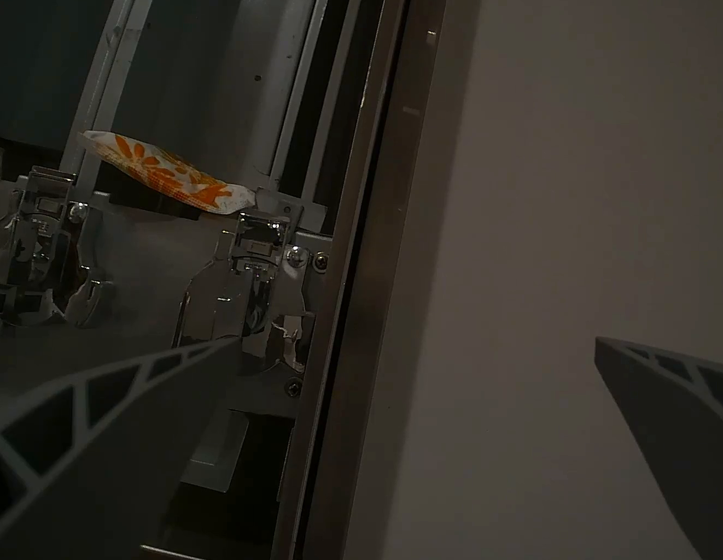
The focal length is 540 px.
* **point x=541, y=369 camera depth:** 0.341 meters.
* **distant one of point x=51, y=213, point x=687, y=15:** Point x=687, y=15.
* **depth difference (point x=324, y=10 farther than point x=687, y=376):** 0.238 meters.
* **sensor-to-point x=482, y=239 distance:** 0.344 meters.
